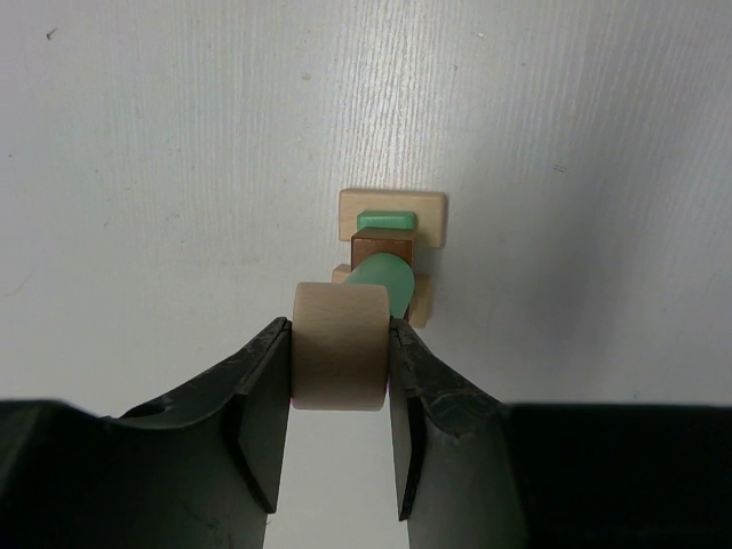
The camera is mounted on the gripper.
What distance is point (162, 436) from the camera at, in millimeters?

51mm

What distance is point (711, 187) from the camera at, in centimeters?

23cm

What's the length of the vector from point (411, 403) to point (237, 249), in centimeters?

24cm

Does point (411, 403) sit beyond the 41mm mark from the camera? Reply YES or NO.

YES

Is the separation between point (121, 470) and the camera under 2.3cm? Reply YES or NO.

NO

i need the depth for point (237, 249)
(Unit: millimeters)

301mm

